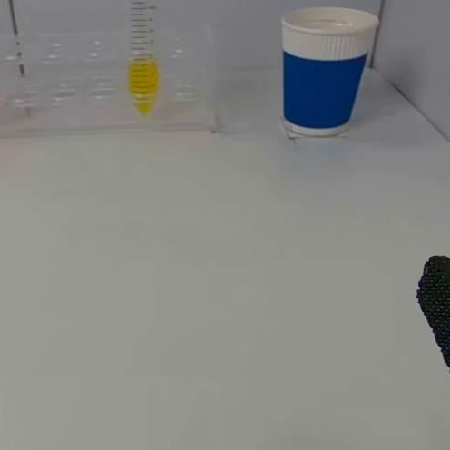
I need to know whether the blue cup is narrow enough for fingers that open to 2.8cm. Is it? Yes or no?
no
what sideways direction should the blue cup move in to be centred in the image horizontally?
left
